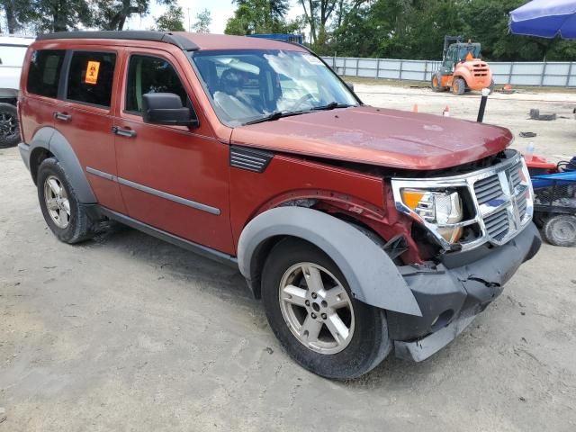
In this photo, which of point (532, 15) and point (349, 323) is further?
point (532, 15)

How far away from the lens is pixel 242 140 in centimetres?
305

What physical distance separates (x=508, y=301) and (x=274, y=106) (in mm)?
2353

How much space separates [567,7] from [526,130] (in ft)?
17.7

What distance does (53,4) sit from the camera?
101 ft

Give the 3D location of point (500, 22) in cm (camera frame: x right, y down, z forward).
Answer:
(1901, -1732, 4378)

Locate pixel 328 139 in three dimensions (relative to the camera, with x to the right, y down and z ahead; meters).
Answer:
(0.23, -0.44, 2.79)

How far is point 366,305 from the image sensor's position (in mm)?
2586

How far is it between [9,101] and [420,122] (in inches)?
379

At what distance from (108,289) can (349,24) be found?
178ft

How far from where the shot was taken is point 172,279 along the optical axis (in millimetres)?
4250

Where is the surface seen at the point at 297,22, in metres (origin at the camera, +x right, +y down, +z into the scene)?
(1.10, -22.54, 57.25)

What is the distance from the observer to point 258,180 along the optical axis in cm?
302

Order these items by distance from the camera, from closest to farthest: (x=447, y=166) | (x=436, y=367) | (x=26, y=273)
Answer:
(x=447, y=166) < (x=436, y=367) < (x=26, y=273)

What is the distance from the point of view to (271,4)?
184 feet

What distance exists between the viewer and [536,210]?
190 inches

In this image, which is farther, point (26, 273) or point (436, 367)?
point (26, 273)

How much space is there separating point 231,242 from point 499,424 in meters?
1.93

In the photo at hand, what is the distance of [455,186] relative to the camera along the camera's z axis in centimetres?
254

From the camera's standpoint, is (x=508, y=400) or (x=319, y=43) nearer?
(x=508, y=400)

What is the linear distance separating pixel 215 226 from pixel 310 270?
90cm

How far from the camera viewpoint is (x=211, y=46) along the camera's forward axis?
364 cm

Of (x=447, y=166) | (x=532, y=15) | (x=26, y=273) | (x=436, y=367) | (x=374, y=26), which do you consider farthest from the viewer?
(x=374, y=26)
